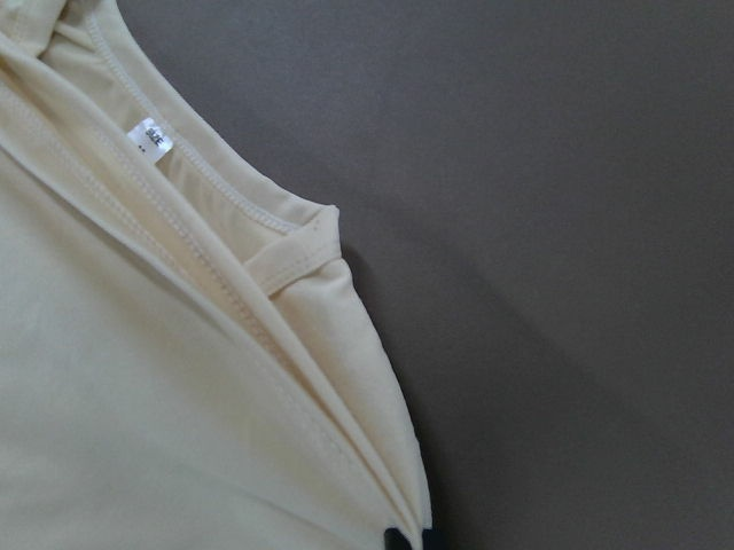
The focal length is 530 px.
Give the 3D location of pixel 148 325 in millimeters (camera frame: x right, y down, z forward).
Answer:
(-87, 21, 210)

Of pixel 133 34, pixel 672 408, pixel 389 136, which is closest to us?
pixel 672 408

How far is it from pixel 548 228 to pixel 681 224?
48 millimetres

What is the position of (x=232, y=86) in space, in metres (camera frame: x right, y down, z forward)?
(-0.058, -0.080, 0.228)

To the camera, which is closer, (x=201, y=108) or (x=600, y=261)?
(x=600, y=261)

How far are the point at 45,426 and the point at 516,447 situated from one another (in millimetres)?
186

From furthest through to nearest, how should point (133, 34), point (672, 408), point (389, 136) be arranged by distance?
point (133, 34)
point (389, 136)
point (672, 408)

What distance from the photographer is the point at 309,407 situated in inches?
7.38

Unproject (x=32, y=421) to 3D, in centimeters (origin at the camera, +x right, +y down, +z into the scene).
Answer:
(-13.6, 6.0, 21.5)

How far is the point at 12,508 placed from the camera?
0.693ft

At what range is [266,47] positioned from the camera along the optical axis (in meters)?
0.228

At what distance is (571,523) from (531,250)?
0.325ft

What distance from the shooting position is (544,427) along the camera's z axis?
19.3 cm

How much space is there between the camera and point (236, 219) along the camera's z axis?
21.7 cm

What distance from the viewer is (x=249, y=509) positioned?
19.7 cm

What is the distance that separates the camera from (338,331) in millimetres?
201

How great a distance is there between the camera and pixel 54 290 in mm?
218

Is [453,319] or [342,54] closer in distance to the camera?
[453,319]

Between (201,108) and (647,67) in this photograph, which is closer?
(647,67)

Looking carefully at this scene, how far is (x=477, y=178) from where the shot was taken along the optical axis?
20.9 centimetres

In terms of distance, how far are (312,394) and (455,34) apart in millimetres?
155

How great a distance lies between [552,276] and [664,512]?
9.1cm

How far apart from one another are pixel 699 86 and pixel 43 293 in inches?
10.75
